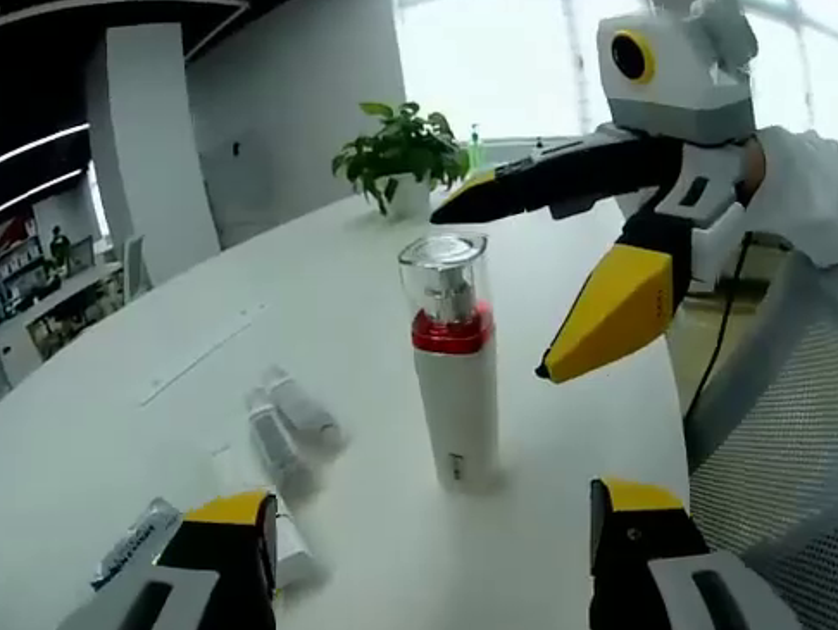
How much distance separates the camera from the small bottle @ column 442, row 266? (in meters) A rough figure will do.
0.16 m

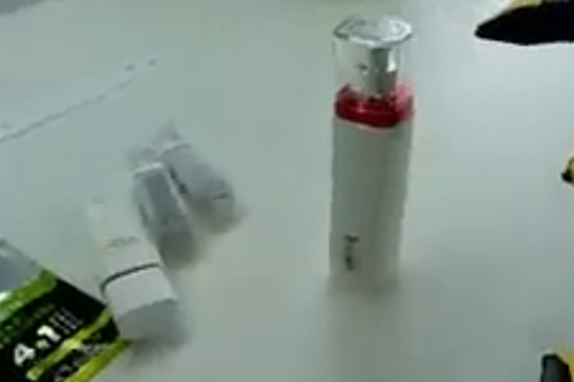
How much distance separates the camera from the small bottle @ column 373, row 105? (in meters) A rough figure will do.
0.27 m

